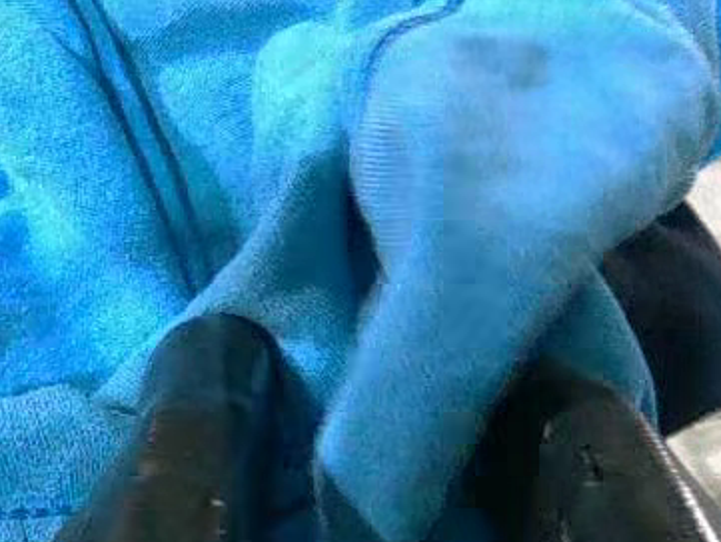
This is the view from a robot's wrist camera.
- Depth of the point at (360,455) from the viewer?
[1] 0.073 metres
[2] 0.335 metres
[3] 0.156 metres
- [1] 0.073 metres
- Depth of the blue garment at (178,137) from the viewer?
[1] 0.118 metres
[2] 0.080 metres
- [1] 0.118 metres
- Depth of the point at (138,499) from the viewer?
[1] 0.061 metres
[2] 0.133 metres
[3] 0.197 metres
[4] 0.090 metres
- [1] 0.061 metres
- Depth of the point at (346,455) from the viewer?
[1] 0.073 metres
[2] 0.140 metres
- [1] 0.073 metres
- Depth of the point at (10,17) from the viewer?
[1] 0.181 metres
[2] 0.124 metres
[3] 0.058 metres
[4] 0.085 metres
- [2] 0.124 metres
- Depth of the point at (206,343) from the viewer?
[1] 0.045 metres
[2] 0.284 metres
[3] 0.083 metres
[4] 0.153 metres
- [3] 0.083 metres
